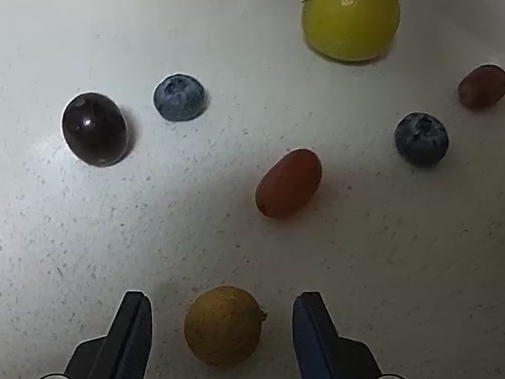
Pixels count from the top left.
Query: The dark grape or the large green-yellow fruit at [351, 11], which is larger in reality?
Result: large green-yellow fruit
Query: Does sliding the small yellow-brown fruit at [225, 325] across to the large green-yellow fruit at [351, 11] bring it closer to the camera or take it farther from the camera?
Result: farther
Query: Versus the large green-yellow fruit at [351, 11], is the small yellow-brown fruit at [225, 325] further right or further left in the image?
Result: left
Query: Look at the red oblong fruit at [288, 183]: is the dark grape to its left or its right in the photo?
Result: left
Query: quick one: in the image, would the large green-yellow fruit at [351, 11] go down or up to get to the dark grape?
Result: down
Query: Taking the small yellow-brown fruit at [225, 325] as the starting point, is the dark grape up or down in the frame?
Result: up
